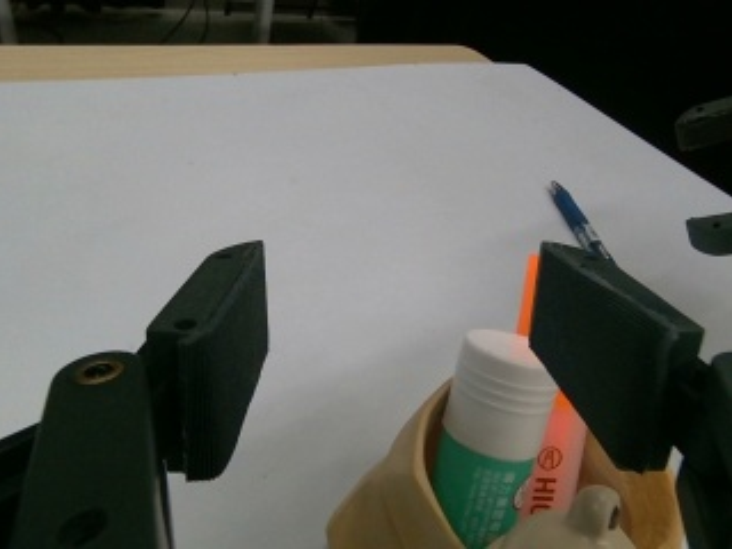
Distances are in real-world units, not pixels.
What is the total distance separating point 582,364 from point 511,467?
0.045 metres

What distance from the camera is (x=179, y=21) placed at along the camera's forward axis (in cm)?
180.8

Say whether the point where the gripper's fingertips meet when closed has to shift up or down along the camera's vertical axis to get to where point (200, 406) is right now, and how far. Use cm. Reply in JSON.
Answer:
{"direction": "down", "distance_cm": 1.7}

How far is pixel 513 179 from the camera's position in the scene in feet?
1.301

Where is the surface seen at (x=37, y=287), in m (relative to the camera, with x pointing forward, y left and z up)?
(0.216, 0.143, -0.005)

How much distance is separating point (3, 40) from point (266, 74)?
50.56 inches

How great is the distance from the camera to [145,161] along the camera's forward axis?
0.969 ft

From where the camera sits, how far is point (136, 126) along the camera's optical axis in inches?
12.47

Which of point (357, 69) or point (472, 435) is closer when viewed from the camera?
point (472, 435)

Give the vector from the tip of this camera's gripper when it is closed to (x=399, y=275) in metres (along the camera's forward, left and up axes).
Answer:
(0.171, -0.008, 0.001)

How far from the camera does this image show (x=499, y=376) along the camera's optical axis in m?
0.121

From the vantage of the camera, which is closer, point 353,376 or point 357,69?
point 353,376

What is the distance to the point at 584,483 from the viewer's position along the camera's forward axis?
0.494ft

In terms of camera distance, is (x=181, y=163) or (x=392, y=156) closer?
(x=181, y=163)

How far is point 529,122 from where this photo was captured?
487 mm

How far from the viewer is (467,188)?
1.211ft

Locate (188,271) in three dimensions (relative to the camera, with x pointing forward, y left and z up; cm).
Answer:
(24.5, 8.7, 0.2)

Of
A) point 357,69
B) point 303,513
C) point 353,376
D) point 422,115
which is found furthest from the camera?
point 357,69

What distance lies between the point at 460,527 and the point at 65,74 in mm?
415

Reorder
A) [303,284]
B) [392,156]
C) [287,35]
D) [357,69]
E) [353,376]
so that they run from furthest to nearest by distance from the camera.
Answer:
[287,35] > [357,69] > [392,156] > [303,284] > [353,376]

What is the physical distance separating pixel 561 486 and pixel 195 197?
9.24 inches

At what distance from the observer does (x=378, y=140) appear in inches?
15.15

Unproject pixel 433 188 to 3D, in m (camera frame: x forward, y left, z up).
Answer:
(0.356, -0.048, 0.062)

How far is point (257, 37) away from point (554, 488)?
176.3cm

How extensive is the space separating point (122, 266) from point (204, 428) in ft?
0.619

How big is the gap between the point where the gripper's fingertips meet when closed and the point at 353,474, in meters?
0.114

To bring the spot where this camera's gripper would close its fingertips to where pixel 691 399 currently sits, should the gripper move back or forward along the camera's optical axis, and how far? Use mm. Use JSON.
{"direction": "back", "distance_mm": 41}
